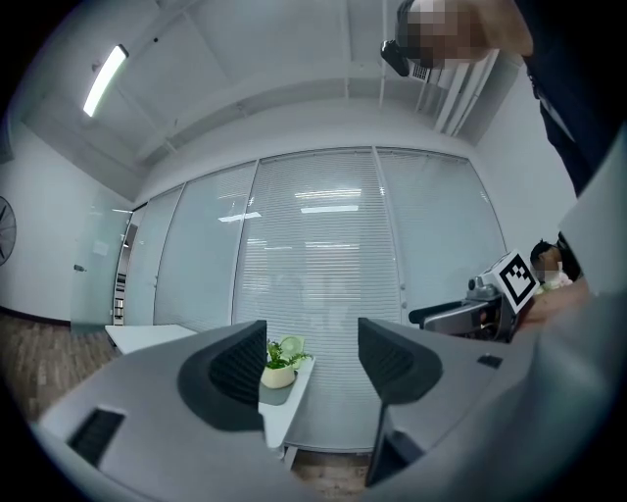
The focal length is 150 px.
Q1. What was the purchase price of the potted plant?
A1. The purchase price of the plant cannot be determined from the photo.

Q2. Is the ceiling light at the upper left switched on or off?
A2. The ceiling light at the upper left is switched on.

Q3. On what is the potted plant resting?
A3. The potted plant is resting on a white table.

Q4. is point (253, 167) closer than 80 centimeters to the camera
Return a boolean.
A4. false

